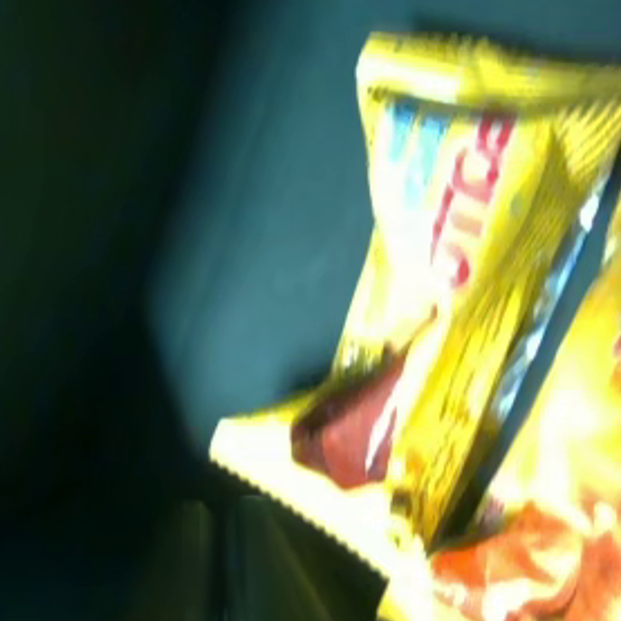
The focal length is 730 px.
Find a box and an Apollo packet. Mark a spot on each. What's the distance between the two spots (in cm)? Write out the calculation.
Box: at (151, 227), depth ≈ 19.2 cm
Apollo packet: at (494, 124), depth ≈ 13.0 cm
Gap across the image ≈ 6.8 cm
Depth gap = 19.2 - 13.0 = 6.2 cm
Straight-line distance = √(gap across the image² + depth gap²) = √(6.8² + 6.2²) = 9.2 cm
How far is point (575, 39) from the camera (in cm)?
14.6
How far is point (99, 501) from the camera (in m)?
0.219
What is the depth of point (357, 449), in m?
0.148
